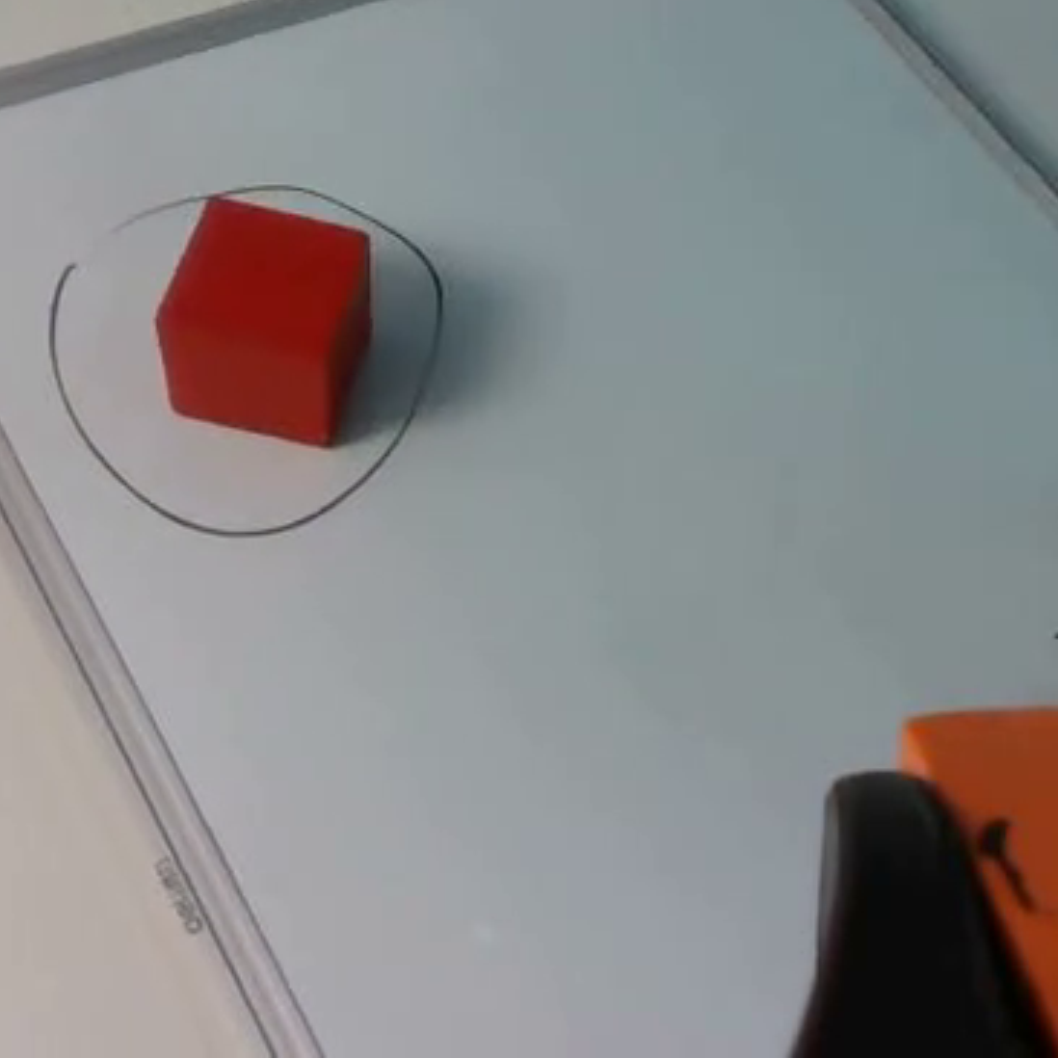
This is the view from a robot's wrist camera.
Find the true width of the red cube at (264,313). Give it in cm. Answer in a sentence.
The true width of the red cube at (264,313) is 6.4 cm.

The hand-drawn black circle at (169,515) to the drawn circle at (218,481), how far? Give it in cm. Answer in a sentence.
The vector from the hand-drawn black circle at (169,515) to the drawn circle at (218,481) has a length of 1.8 cm.

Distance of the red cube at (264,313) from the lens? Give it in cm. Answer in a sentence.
In camera coordinates, the red cube at (264,313) has a depth of 50.9 cm.

